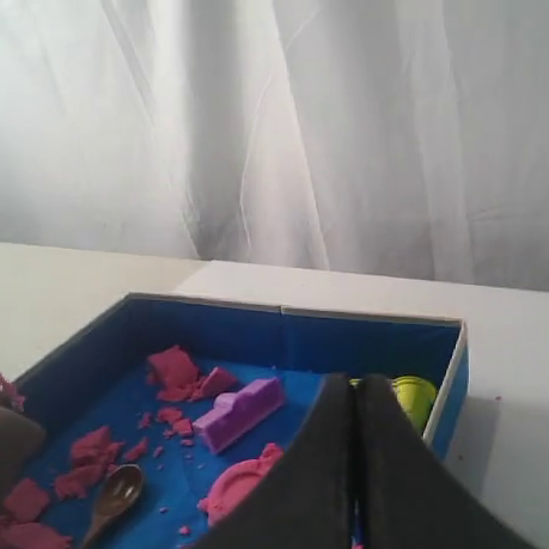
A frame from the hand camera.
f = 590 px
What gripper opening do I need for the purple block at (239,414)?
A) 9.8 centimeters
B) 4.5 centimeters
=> B) 4.5 centimeters
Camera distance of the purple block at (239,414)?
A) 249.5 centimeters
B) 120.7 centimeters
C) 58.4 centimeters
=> C) 58.4 centimeters
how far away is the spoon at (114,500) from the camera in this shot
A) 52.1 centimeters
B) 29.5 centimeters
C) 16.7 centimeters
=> A) 52.1 centimeters
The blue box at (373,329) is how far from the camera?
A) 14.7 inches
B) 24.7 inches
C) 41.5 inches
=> B) 24.7 inches
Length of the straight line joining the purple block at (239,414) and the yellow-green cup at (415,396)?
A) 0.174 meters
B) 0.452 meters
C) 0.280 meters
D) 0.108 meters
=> A) 0.174 meters
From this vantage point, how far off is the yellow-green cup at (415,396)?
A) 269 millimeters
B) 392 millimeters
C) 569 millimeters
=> C) 569 millimeters
